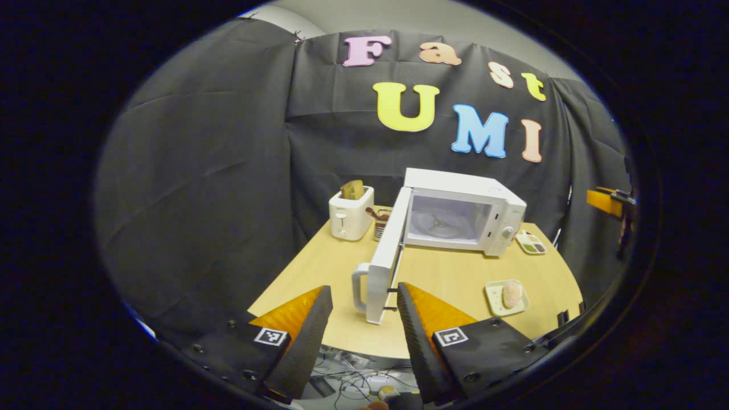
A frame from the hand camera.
Which is at less depth: the white toaster at column 350, row 214 or the turntable hub at column 437, row 223?
=> The white toaster.
Seen from the camera, which is farther off, the white box-shaped microwave oven at column 465, row 218 or the round light-wood table at column 319, row 265?
=> The white box-shaped microwave oven.
How far away from the viewer does pixel column 332, row 166 sit in cm?
=> 102.1 cm.
What's the range from the camera to pixel column 326, row 225 in cm?
=> 84.4 cm.
How far from the white box-shaped microwave oven at column 465, row 218 is the white toaster at column 350, row 214 in cm?
=> 52.4 cm.
Please estimate how far the round light-wood table at column 319, row 265 lies from pixel column 383, row 279. Answer in cm.
=> 37.6 cm.
What's the distance from my viewpoint to pixel column 274, row 151 in cm?
=> 83.6 cm.
